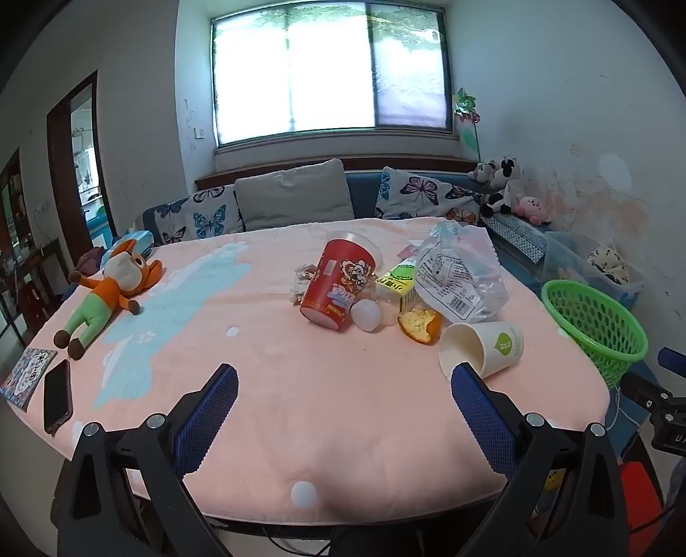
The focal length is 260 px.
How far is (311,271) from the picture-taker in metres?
0.398

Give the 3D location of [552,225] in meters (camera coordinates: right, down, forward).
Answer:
(1.099, -0.347, 1.024)

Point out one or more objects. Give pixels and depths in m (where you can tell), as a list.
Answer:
- white paper cup (482, 347)
- stuffed fox toy (109, 291)
- yellow-green carton (397, 285): 0.353 m
- patterned card (26, 377)
- white cap (368, 315): 0.325 m
- black phone (57, 396)

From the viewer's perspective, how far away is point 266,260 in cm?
55.3

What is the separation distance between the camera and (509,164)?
1.124m

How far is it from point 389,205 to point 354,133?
0.952 meters

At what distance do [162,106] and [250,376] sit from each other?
187.1cm

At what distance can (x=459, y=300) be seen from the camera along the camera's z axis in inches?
11.46

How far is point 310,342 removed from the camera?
33.0 cm

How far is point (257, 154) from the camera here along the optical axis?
72.53 inches

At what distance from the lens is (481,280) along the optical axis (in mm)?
271

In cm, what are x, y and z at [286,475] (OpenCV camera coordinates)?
(-4.8, 15.8, 18.3)

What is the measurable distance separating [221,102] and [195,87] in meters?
0.396

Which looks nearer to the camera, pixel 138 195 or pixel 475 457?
pixel 475 457

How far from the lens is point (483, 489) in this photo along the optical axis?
153mm

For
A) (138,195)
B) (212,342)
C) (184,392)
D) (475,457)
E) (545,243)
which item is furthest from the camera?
(138,195)

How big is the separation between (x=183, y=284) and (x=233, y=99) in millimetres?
2083
